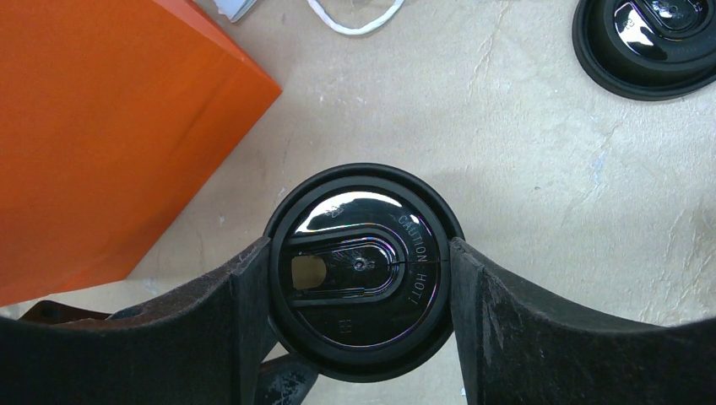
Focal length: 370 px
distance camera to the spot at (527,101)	22.8 cm
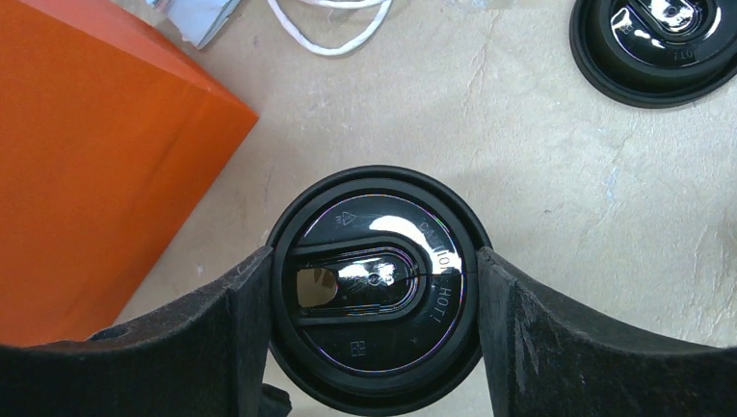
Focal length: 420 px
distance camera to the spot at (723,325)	20.7 cm
